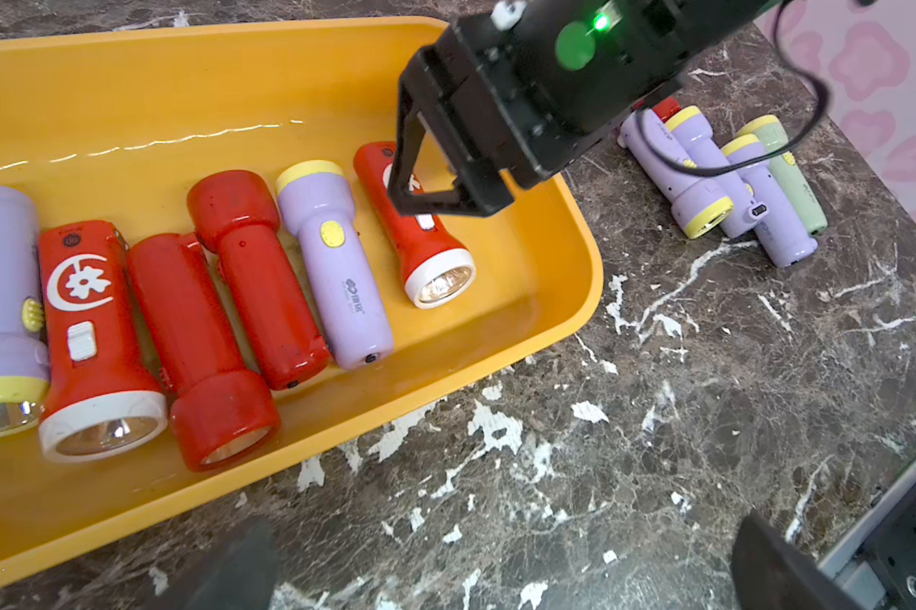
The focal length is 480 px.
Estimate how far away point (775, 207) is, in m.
0.439
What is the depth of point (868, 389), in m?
0.420
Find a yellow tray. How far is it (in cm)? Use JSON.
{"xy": [99, 120], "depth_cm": 29.5}
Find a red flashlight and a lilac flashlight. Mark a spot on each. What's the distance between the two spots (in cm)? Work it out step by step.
Red flashlight: pixel (233, 206), depth ~ 27.4 cm
Lilac flashlight: pixel (313, 194), depth ~ 29.4 cm
Offset in the image plane ~ 3.9 cm
Depth offset = 29.4 - 27.4 = 2.0 cm
Distance = sqrt(offset in the image plane**2 + depth offset**2) = sqrt(3.9**2 + 2.0**2) = 4.4 cm
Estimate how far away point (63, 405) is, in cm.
21.3
